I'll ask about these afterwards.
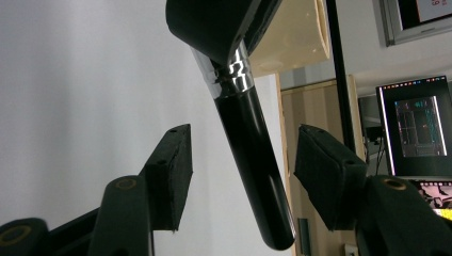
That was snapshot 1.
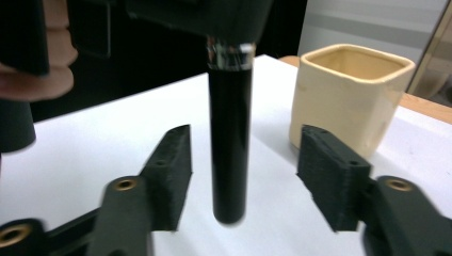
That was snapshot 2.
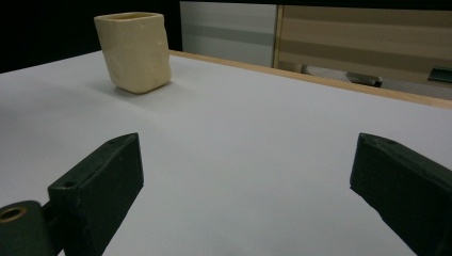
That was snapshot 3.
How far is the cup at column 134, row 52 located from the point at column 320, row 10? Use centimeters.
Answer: About 125.5 centimeters.
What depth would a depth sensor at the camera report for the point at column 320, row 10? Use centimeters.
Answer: About 125.6 centimeters.
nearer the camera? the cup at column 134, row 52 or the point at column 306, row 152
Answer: The point at column 306, row 152 is nearer the lens.
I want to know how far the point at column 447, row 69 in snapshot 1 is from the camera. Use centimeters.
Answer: Approximately 133.7 centimeters.
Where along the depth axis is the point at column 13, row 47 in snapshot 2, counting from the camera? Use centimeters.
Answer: Its depth is about 8.6 centimeters.
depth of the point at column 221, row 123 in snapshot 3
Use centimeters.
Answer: Estimated at 29.1 centimeters.
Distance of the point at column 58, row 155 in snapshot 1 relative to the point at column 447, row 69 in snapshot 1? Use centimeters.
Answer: Around 187.3 centimeters.
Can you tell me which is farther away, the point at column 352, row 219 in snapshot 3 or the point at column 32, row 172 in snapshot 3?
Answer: I'd go with the point at column 32, row 172 in snapshot 3.
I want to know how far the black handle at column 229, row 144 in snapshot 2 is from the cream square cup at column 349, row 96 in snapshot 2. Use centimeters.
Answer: Close to 14.7 centimeters.
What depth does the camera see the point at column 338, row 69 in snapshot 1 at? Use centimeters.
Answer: 105.6 centimeters from the camera.
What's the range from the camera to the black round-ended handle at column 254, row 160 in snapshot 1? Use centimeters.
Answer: I'd say 9.6 centimeters.
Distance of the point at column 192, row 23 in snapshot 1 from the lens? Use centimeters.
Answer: 7.0 centimeters, roughly.
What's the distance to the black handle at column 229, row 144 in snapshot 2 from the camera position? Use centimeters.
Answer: Somewhere near 9.6 centimeters.
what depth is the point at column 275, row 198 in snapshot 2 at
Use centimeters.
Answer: It's 22.8 centimeters away.
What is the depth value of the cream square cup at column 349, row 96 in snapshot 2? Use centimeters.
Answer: Roughly 19.5 centimeters.
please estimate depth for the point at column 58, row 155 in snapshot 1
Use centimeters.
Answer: 11.8 centimeters from the camera.
